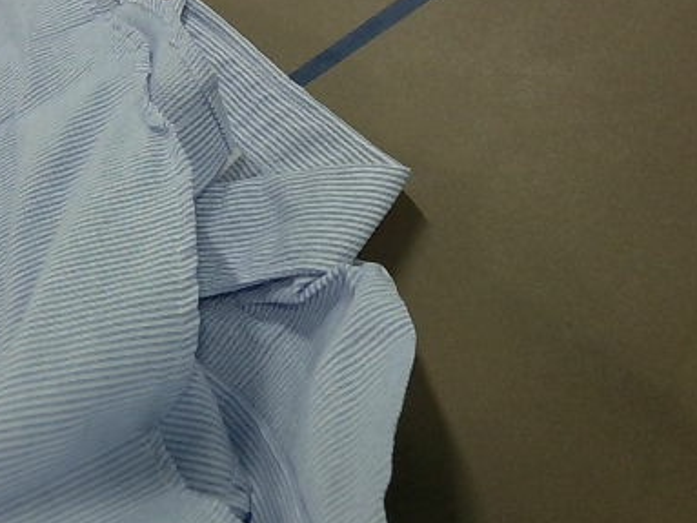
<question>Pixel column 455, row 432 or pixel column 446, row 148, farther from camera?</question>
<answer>Pixel column 446, row 148</answer>
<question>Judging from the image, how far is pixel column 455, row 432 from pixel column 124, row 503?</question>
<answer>10.5 centimeters</answer>
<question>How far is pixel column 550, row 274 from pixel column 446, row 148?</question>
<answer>6.4 centimeters</answer>
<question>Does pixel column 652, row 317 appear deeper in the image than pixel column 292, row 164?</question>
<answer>Nope</answer>
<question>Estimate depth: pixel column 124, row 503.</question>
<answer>23.3 centimeters</answer>
